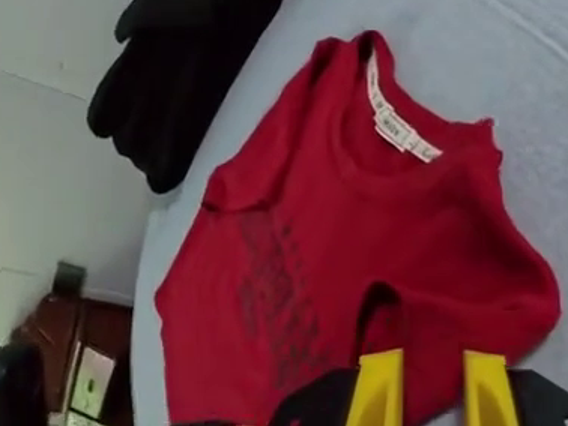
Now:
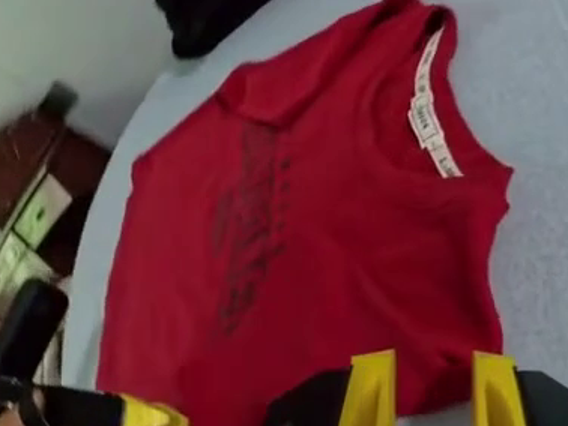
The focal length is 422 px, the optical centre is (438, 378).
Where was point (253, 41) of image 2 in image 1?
[217, 146]
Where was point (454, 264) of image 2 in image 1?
[476, 229]
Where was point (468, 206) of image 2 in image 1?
[463, 169]
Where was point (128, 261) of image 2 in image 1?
[178, 383]
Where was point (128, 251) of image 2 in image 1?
[175, 374]
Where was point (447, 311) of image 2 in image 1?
[488, 275]
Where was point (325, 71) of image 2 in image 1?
[289, 135]
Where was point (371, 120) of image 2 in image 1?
[347, 152]
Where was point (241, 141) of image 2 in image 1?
[240, 231]
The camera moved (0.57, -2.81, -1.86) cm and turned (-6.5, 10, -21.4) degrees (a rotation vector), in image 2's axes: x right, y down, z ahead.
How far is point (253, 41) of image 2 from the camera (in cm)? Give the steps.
Same point in image 1: (217, 146)
Lens distortion: too large to triangulate
Depth ≈ 38.3 cm
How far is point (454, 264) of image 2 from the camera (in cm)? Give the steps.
Same point in image 1: (476, 229)
Lens distortion: small
With the camera's turn undone = (476, 229) rotated by (6.5, -10, 21.4) degrees = (467, 188)
Parallax in y = 188 − 264 = -76 px
Pixels from centre = 188 − 378 = -190 px
Depth = (focal length × move down − pixels from centre × move ahead) / parallax = (422 × (-2.81) − (-190) × (-1.86)) / (-76) = (-1185.82 − 353.4) / (-76) = -1539.22 / (-76) = 20.3 cm
